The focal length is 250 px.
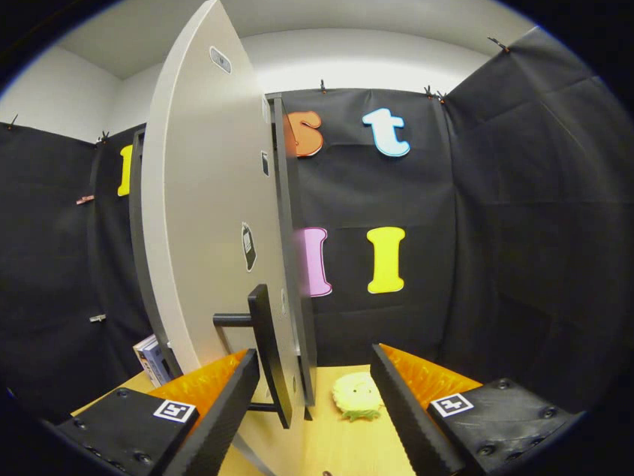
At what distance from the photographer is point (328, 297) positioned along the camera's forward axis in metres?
0.931

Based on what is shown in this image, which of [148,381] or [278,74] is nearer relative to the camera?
[148,381]

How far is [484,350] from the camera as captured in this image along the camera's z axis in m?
0.730

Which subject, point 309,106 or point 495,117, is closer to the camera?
point 495,117

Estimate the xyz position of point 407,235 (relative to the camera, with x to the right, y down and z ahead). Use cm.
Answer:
(35.6, -1.4, 92.1)

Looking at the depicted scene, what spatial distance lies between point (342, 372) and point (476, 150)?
1078mm

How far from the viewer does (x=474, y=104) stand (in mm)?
681

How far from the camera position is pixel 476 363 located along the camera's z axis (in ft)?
2.481

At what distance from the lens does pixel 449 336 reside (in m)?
0.907

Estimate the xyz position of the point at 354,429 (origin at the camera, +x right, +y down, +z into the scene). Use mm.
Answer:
(104, 583, 452)

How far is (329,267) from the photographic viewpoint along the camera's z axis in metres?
0.927

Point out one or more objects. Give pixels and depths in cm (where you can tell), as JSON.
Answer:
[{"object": "pale yellow fluffy slipper", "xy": [356, 397], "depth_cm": 52.2}, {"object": "wooden table", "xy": [344, 447]}]

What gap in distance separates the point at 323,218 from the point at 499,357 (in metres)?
0.952

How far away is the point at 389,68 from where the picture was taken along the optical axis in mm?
898

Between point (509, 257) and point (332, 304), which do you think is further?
point (332, 304)

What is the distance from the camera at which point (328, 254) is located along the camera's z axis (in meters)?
0.925

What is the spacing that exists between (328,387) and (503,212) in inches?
35.81

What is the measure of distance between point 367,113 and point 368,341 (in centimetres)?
109.7
